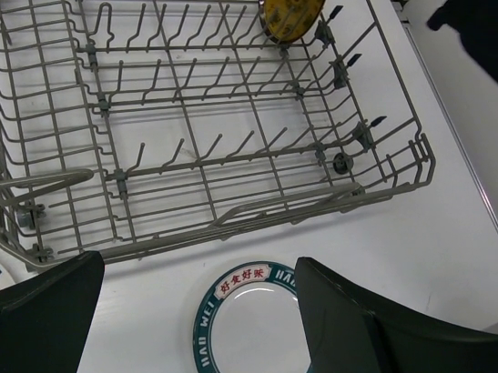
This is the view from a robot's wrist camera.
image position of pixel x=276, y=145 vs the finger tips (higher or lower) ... higher
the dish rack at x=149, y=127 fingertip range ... 15.2 in
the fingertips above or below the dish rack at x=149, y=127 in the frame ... below
